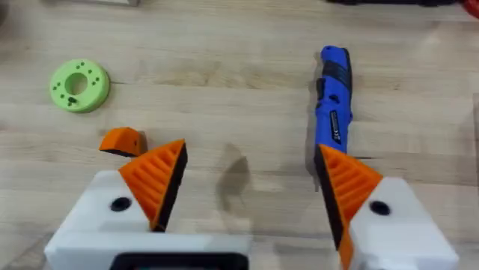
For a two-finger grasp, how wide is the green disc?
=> 0.091 metres
